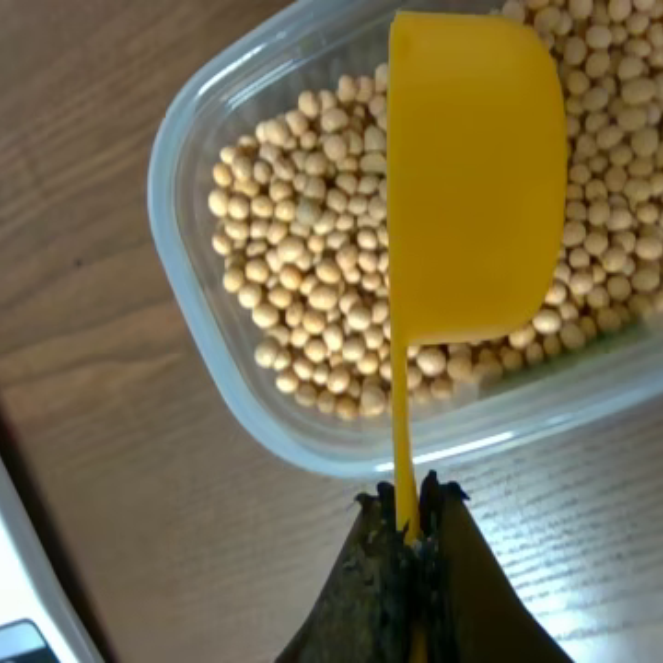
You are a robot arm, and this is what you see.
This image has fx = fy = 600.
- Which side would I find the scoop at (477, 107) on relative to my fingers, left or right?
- right
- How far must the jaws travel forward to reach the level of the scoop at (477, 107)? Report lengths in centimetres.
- roughly 3.9 cm
